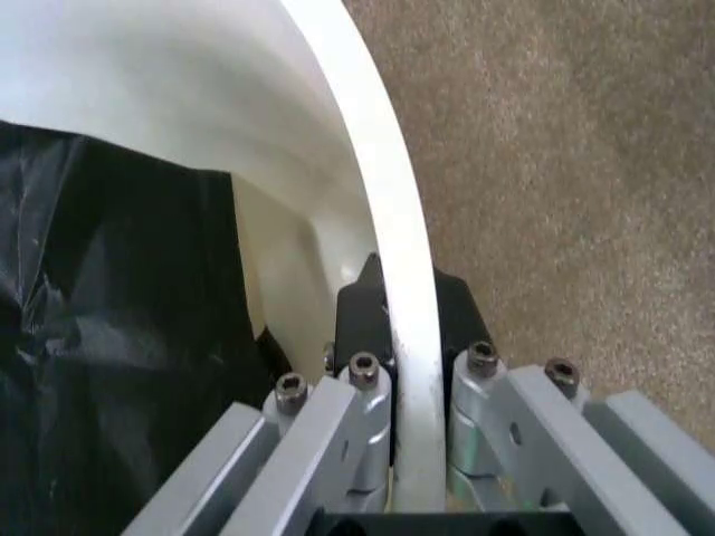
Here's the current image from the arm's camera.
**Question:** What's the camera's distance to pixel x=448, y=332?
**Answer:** Approximately 10cm

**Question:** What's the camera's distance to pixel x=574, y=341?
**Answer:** Approximately 27cm

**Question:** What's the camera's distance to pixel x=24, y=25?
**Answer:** Approximately 16cm

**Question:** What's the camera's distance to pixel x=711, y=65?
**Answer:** Approximately 26cm

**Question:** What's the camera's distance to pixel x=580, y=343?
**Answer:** Approximately 27cm

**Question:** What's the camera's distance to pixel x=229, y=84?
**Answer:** Approximately 16cm

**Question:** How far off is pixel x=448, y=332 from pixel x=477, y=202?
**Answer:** Approximately 23cm

